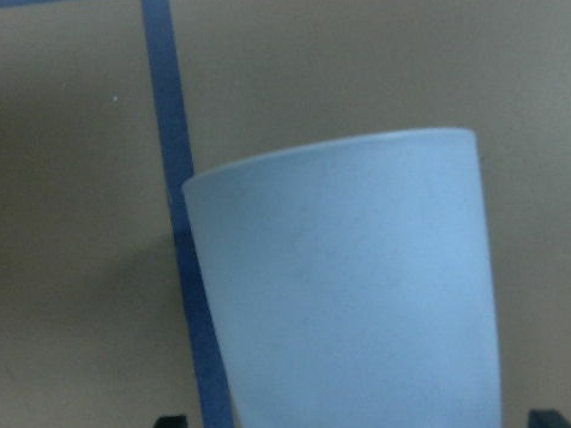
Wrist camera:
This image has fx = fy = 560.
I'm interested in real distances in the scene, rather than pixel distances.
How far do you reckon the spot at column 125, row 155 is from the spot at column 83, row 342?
7.3 centimeters

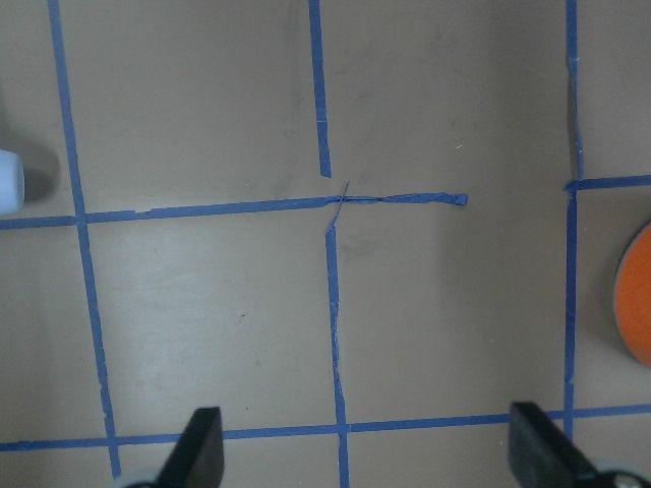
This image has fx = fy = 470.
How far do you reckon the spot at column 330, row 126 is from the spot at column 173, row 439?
36.0 centimeters

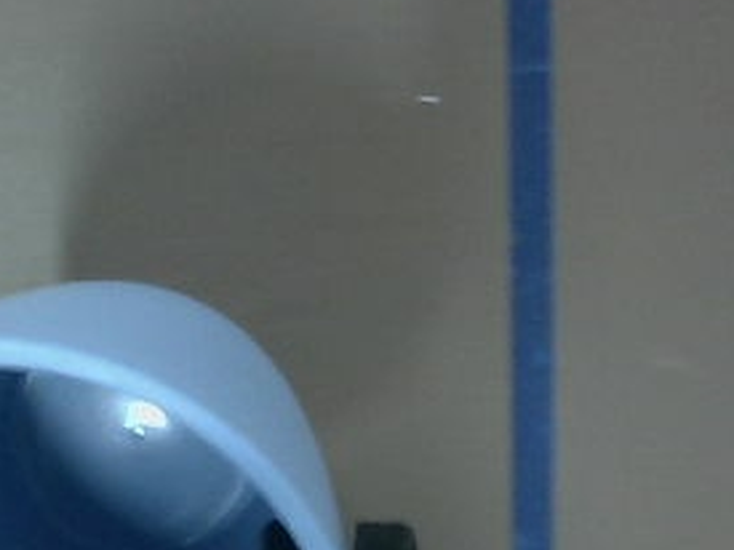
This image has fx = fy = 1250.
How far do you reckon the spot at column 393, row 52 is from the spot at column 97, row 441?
9.7 centimeters

